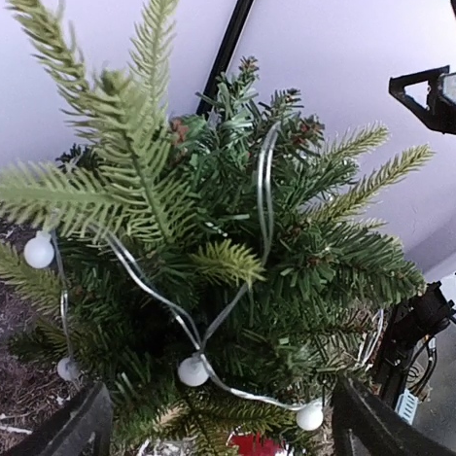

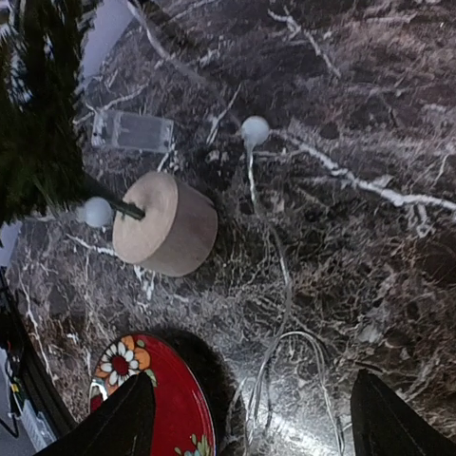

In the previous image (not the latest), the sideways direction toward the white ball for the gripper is left.
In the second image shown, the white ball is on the left.
